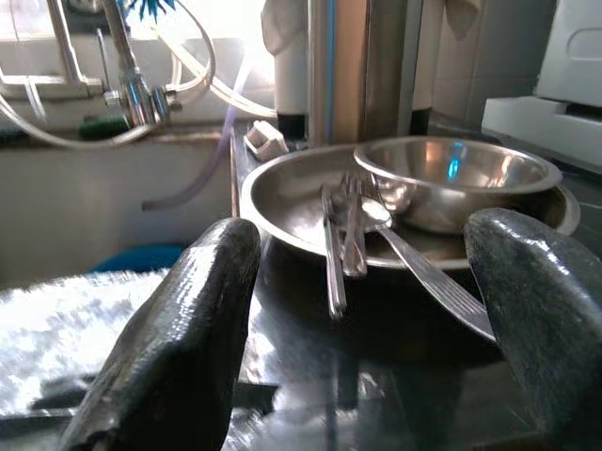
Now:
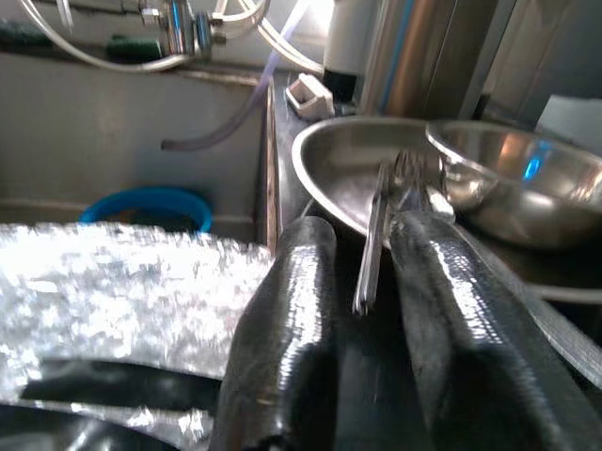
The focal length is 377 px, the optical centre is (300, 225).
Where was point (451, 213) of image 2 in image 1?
[384, 219]
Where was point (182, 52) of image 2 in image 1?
[145, 122]
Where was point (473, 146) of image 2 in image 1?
[401, 157]
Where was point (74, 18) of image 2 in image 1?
[47, 109]
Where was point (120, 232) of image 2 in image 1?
[98, 279]
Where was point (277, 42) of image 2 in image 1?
[232, 98]
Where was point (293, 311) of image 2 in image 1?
moved
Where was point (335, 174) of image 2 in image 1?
[289, 204]
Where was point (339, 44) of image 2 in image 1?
[284, 90]
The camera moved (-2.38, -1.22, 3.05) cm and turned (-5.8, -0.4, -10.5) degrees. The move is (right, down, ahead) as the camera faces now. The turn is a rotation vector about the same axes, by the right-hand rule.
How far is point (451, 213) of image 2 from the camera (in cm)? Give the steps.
Match in image 1: (384, 219)
Lens distortion: small
Without the rotation = (384, 219) rotated by (5.8, 0.4, 10.5) degrees = (390, 197)
Parallax in x = 390 - 451 = -61 px
Pixels from centre = 390 - 300 = 90 px
Depth = (focal length × move right - pixels from centre × move ahead) / parallax = (377 × (-2.38) - 90 × 3.05) / (-61) = (-897.26 - 274.5) / (-61) = -1171.76 / (-61) = 19.2 cm
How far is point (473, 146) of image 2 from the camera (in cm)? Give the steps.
Match in image 1: (401, 157)
Lens distortion: small
Without the rotation = (401, 157) rotated by (5.8, 0.4, 10.5) degrees = (420, 137)
Parallax in x = 420 - 473 = -53 px
Pixels from centre = 420 - 300 = 120 px
Depth = (focal length × move right - pixels from centre × move ahead) / parallax = (377 × (-2.38) - 120 × 3.05) / (-53) = (-897.26 - 366) / (-53) = -1263.26 / (-53) = 23.8 cm
